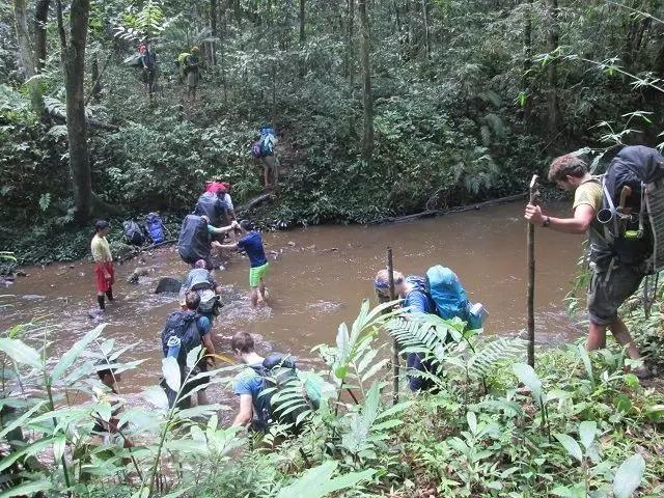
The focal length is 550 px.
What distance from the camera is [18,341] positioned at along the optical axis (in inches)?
89.0

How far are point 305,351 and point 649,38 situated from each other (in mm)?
15595

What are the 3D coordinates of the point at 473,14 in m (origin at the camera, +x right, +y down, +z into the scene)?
(5.28, -8.77, 20.45)

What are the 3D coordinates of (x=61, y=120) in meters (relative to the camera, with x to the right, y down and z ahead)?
(-7.30, -3.46, 14.80)

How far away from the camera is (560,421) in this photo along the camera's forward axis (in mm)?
3213

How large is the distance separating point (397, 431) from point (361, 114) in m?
14.3

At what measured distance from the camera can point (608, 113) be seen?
17797mm

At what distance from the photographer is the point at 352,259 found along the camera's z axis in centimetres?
1191

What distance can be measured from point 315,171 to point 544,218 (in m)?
12.5

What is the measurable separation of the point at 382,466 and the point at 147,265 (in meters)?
10.4

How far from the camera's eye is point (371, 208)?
49.5ft

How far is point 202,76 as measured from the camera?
760 inches

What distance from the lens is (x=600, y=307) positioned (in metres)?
4.07

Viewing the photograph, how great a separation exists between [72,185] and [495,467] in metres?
14.0

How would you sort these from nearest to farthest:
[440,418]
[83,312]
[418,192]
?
[440,418]
[83,312]
[418,192]

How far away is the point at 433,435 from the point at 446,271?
1.76 meters

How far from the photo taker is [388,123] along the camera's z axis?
1638 cm

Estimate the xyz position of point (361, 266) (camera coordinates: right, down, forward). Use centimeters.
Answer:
(62, 36, 1141)

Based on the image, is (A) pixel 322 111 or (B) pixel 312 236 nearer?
(B) pixel 312 236

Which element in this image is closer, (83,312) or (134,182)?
(83,312)

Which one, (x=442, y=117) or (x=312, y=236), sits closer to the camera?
(x=312, y=236)

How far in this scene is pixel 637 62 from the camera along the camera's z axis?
56.1ft

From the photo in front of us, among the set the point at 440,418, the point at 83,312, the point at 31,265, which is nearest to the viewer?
the point at 440,418
